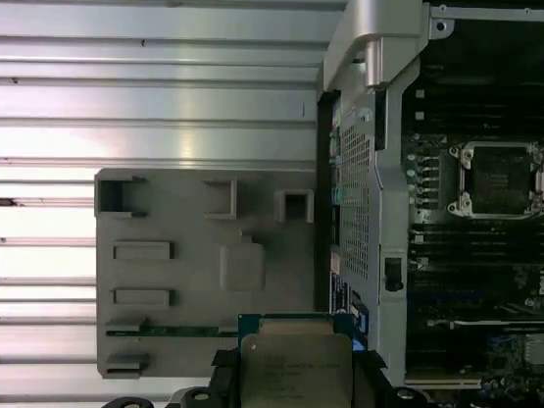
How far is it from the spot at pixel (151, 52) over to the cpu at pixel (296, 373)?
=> 35.0cm.
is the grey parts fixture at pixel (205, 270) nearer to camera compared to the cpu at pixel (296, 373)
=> No.
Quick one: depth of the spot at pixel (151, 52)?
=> 38.7cm.
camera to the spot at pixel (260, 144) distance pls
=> 39.0cm.
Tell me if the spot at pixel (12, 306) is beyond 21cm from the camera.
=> Yes.
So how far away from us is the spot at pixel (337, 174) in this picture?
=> 35.1cm.
